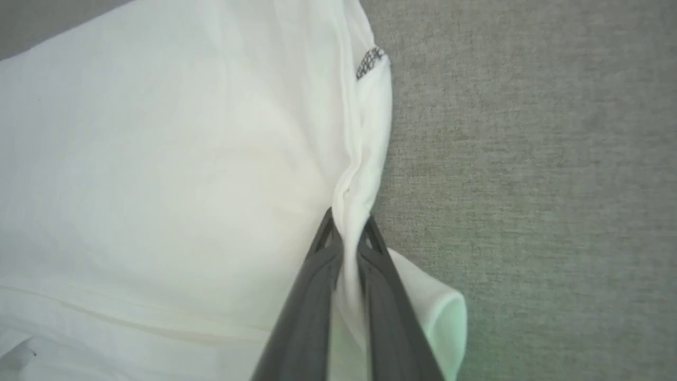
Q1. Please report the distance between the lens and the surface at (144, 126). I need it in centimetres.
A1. 14.4

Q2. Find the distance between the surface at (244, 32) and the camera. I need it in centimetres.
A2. 13.2

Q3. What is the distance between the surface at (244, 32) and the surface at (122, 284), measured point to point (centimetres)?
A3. 15.8

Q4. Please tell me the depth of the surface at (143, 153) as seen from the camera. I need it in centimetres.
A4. 14.4

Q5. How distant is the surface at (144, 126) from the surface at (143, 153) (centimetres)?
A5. 1.6

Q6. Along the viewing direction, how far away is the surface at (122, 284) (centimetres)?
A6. 14.7

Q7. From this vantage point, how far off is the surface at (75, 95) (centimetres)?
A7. 15.7

